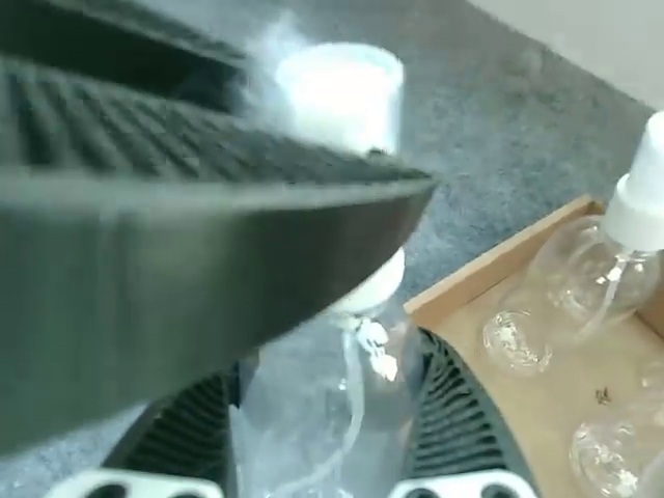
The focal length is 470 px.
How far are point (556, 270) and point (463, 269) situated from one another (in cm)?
4.5

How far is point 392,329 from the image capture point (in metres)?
0.100

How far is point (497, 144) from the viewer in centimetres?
33.8

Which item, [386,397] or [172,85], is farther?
[386,397]

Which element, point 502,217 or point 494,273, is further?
point 502,217

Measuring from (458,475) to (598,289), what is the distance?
0.429 ft

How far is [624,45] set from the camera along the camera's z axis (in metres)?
0.370

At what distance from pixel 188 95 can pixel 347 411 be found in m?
0.071

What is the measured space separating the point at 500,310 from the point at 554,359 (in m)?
0.036

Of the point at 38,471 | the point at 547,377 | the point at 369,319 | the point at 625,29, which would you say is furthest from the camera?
the point at 625,29

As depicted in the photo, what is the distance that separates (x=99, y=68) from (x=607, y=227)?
16.0cm

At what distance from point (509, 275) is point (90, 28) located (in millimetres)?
248

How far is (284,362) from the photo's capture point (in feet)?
0.331

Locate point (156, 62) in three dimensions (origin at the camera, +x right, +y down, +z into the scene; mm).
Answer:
(-30, -30, 75)

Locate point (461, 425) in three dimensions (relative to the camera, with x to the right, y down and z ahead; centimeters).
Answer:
(2.2, 3.4, 8.9)

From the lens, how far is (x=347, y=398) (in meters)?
0.102

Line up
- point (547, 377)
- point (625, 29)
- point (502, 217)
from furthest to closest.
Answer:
point (625, 29) → point (502, 217) → point (547, 377)

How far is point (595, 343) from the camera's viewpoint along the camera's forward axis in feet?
0.832

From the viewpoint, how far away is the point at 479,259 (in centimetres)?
23.0

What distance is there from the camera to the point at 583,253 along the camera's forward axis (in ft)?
0.583

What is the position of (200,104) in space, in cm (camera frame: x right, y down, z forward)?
(-2.4, -2.5, 7.9)

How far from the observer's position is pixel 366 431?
0.346 ft

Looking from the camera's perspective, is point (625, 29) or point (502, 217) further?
point (625, 29)
